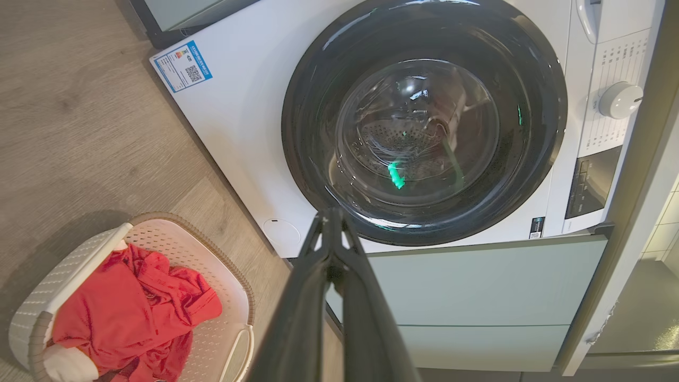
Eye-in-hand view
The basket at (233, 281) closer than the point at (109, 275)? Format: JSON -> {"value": false}
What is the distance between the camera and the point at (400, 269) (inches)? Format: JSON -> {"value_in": 30.1}
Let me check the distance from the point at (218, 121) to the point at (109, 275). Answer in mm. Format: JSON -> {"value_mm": 337}
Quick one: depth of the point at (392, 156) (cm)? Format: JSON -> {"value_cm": 54.1}
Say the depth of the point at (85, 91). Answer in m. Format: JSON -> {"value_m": 0.416}
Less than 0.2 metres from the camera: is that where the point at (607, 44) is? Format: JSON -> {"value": false}
